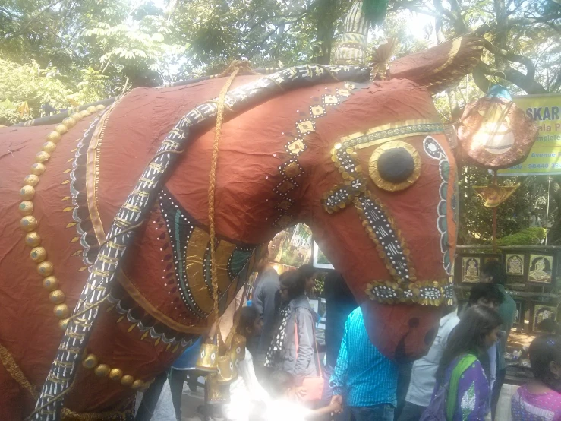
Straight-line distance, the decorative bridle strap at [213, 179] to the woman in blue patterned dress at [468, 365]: 2.04 metres.
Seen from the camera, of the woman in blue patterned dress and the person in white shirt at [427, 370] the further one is the person in white shirt.
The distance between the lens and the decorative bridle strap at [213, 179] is 2.16 metres.
